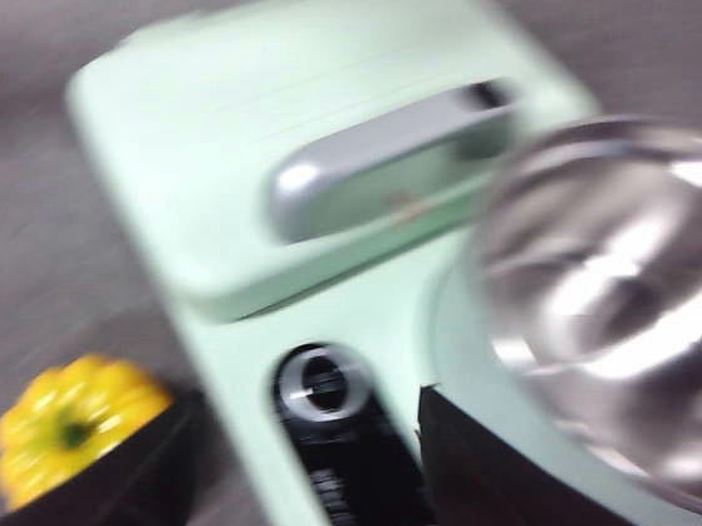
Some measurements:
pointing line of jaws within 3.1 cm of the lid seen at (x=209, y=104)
No.
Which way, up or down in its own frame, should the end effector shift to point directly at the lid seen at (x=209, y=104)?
Up.
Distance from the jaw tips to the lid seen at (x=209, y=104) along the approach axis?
Approx. 0.205 m.
